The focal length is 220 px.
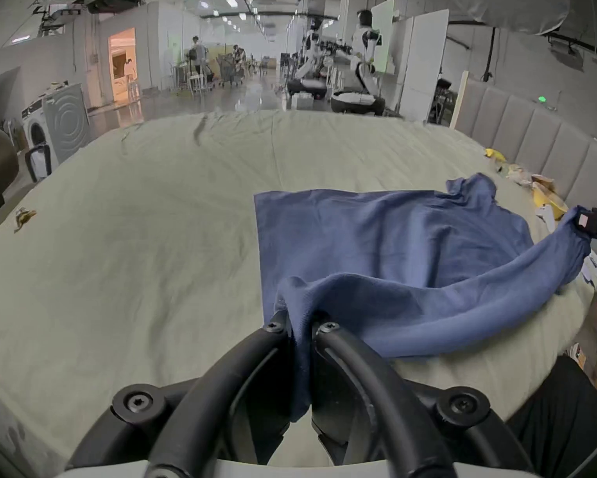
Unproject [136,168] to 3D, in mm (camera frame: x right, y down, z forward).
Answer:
(-415, -168, 451)

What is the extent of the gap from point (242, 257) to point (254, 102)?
393.0 centimetres

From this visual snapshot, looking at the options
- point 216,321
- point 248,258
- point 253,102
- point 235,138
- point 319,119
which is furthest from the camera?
point 253,102

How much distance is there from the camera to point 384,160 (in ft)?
1.791

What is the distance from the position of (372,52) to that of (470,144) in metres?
2.099

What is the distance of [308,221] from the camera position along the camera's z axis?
1.103ft

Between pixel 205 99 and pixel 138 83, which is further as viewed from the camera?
pixel 138 83

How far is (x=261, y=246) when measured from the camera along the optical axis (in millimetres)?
300

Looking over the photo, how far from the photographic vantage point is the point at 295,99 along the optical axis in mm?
2861

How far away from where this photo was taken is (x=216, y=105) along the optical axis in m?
3.255

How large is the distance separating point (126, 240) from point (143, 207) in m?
0.085

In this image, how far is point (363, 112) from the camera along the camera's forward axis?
245.9cm

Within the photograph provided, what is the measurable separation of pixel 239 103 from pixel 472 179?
155.49 inches

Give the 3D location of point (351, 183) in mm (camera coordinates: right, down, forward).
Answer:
(110, -114, 443)

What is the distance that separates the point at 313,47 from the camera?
270.3 cm

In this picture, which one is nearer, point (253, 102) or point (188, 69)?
point (253, 102)

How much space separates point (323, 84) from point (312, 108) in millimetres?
850

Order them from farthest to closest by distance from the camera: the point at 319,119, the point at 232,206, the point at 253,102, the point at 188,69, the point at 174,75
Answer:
the point at 174,75 > the point at 188,69 > the point at 253,102 > the point at 319,119 > the point at 232,206

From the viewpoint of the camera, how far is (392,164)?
53.8 cm

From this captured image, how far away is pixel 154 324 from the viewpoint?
0.209 metres

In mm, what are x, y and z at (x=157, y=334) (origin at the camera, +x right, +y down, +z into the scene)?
(-154, 109, 202)

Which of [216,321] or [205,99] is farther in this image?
[205,99]

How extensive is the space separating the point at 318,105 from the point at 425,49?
1.878 metres
